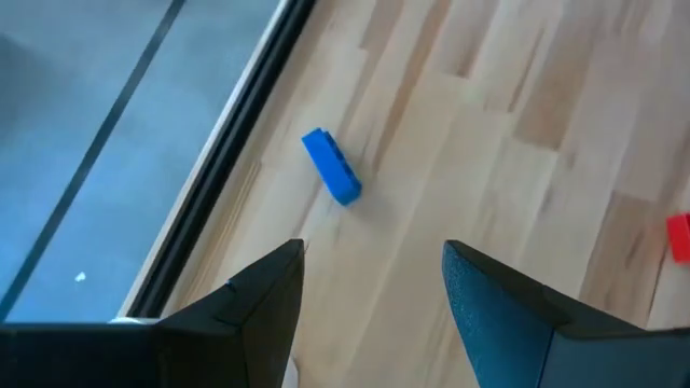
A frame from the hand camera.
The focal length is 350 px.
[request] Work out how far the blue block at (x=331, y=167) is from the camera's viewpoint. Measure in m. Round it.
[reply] Around 0.29 m.
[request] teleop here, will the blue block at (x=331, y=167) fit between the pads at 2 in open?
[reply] Yes
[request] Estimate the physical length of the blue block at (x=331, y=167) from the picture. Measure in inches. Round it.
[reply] Around 3 in, longest side.
